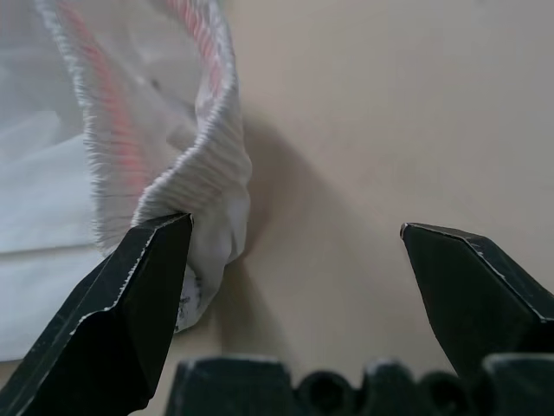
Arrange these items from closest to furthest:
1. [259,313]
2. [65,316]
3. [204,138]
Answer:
[65,316]
[204,138]
[259,313]

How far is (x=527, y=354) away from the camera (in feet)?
0.200

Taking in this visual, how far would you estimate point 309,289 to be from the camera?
0.365 feet

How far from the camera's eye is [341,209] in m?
0.126

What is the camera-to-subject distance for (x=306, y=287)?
0.112m

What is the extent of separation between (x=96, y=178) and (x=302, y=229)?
0.226 ft

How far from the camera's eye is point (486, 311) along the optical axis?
0.067m

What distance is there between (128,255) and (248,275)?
60 mm

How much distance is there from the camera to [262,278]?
0.118m

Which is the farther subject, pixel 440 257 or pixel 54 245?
pixel 54 245

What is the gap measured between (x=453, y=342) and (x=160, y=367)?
0.065m

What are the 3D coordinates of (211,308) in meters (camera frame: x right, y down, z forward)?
(-0.022, 0.035, 0.120)

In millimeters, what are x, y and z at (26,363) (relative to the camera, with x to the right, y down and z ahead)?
(-39, 24, 54)

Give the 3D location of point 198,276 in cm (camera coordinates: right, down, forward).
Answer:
(-2.3, 2.0, 10.2)

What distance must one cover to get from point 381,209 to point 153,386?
0.295 feet

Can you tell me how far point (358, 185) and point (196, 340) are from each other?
80 millimetres

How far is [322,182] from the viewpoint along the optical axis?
135mm

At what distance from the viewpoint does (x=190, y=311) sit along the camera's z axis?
0.349ft

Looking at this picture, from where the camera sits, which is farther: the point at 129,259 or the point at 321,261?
the point at 321,261

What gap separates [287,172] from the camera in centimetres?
14.1

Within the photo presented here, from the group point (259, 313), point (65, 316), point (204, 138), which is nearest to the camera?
point (65, 316)
